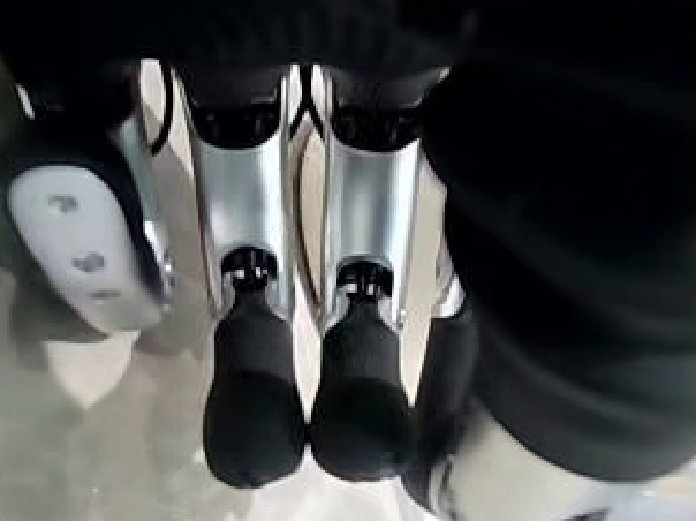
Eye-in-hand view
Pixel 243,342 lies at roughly 13.9 cm from the camera.
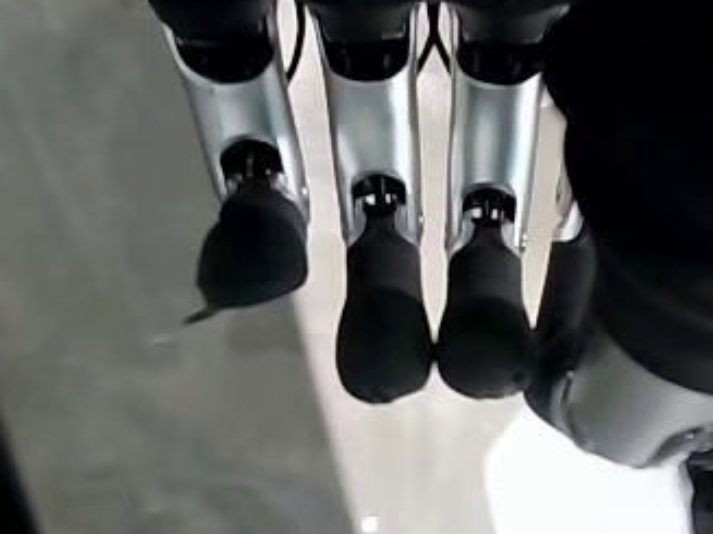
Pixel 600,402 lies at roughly 10.0 cm from the camera.
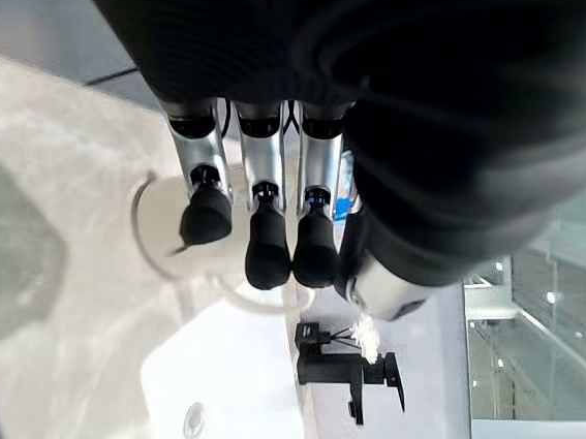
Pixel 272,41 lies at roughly 6.6 cm from the camera.
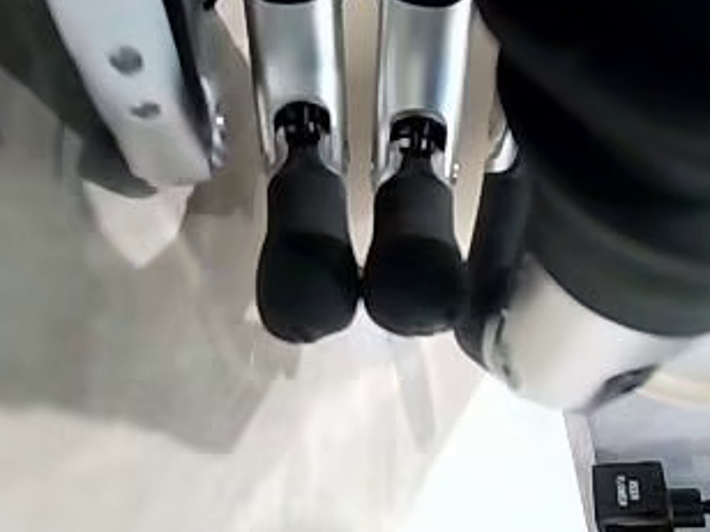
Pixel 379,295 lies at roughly 12.5 cm from the camera.
